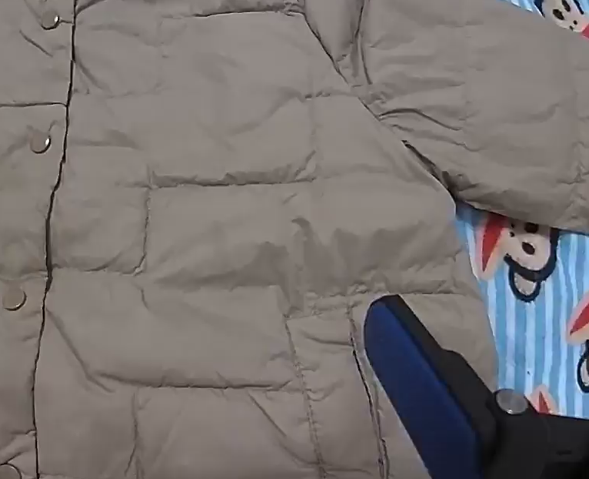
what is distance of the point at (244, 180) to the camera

277 mm

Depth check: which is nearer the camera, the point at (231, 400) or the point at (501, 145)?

the point at (231, 400)

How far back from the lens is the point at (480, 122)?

293 mm

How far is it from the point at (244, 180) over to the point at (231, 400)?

126 mm

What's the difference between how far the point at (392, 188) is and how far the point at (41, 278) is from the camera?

38 mm

